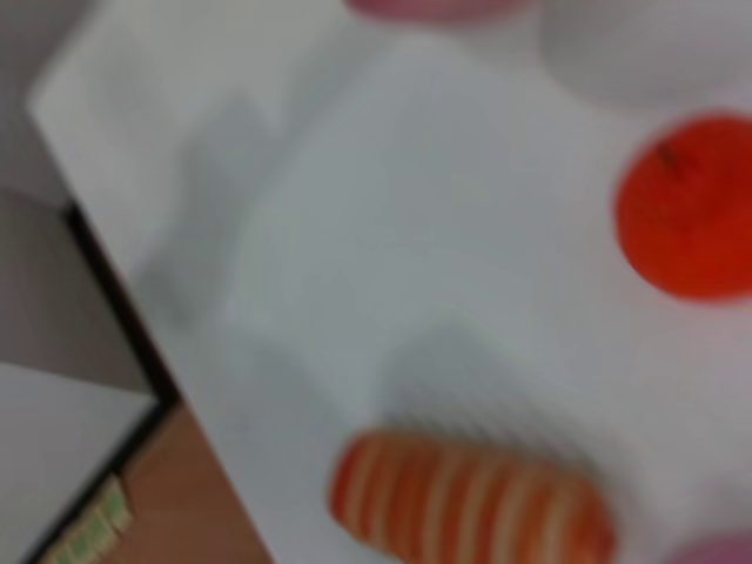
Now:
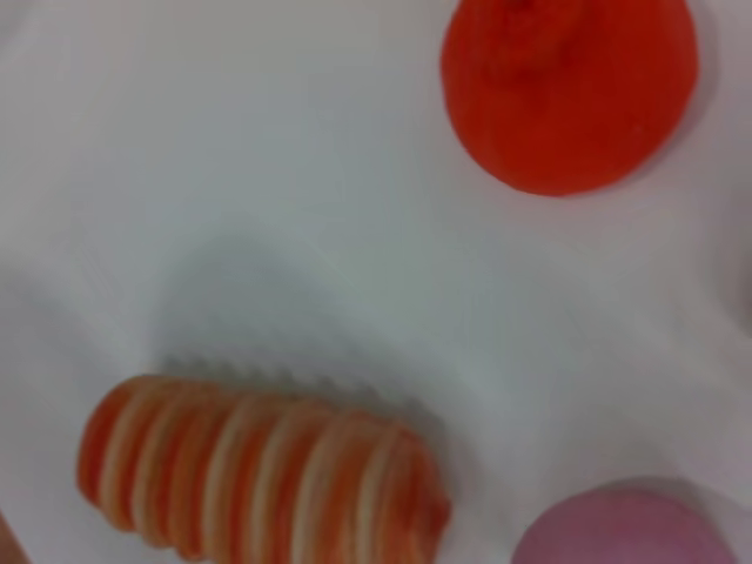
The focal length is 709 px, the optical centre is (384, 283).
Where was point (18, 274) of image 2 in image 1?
[278, 349]
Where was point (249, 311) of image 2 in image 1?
[453, 383]
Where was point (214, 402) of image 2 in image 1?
[431, 449]
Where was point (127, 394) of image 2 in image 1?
[366, 442]
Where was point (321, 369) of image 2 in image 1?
[511, 430]
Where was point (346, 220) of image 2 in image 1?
[530, 314]
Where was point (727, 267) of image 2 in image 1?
out of view
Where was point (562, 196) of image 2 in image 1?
[709, 300]
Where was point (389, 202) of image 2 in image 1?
[566, 301]
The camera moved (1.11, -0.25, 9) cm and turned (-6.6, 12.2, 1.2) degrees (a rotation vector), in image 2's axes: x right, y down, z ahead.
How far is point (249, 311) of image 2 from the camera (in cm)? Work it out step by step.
Same point in image 1: (453, 383)
Lens distortion: small
With the camera's turn undone = (453, 383) rotated by (6.6, -12.2, -1.2) degrees = (303, 301)
Parallax in x = 303 - 249 = 54 px
Pixels from centre = 303 - 384 = -81 px
Depth = (focal length · move right - pixels from centre · move ahead) / parallax = (709 · 1.11 - (-81) · 9) / 54 = (786.99 - (-729)) / 54 = 1515.99 / 54 = 28.1 cm
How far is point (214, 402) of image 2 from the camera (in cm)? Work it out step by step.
Same point in image 1: (431, 449)
Lens distortion: small
With the camera's turn undone = (431, 449) rotated by (6.6, -12.2, -1.2) degrees = (282, 366)
Parallax in x = 282 - 214 = 68 px
Pixels from centre = 282 - 384 = -102 px
Depth = (focal length · move right - pixels from centre · move ahead) / parallax = (709 · 1.11 - (-102) · 9) / 68 = (786.99 - (-918)) / 68 = 1704.99 / 68 = 25.1 cm
